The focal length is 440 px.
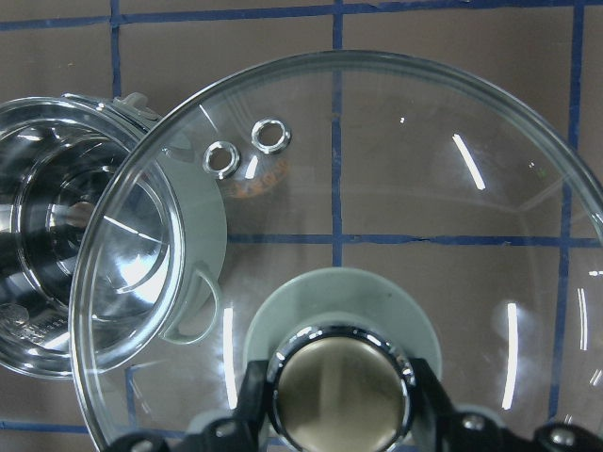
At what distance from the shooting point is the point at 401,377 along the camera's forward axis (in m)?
0.127

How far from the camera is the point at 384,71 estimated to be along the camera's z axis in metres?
0.183

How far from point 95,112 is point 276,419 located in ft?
1.023

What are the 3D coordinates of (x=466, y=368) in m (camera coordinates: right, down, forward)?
(0.173, 0.158, 0.471)

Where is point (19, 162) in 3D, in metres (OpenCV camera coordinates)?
(-0.273, -0.058, 0.412)

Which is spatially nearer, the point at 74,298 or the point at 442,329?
the point at 74,298

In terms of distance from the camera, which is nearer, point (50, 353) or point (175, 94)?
point (50, 353)

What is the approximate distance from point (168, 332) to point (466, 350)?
31.0 centimetres

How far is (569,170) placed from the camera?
17.9cm

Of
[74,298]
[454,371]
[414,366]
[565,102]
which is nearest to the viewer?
[414,366]

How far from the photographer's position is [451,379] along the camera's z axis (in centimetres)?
47.4

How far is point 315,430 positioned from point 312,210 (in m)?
0.352

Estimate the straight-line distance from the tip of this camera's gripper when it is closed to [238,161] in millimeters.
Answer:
122

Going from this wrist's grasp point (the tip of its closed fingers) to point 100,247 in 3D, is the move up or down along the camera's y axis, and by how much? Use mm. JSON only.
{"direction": "up", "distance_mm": 49}

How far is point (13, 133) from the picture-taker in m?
0.381

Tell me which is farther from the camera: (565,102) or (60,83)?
(60,83)

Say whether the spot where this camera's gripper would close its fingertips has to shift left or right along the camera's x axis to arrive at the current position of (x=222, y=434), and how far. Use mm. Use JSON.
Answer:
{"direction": "left", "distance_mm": 32}

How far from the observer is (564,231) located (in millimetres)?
446

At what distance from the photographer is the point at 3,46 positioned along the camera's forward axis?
1.598ft

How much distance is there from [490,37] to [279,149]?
12.37 inches

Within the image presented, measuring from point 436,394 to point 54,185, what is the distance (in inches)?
17.56

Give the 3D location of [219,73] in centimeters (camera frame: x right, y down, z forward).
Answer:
(-9.4, -16.0, 46.6)

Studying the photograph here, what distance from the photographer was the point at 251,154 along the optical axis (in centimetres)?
22.0

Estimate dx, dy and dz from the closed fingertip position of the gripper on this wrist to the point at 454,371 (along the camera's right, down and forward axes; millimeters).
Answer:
(149, 101, 313)

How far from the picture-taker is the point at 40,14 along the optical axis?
0.479 metres

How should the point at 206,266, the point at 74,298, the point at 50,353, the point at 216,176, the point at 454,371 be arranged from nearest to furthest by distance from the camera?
the point at 74,298 < the point at 216,176 < the point at 206,266 < the point at 50,353 < the point at 454,371

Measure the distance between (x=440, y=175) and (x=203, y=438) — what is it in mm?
393
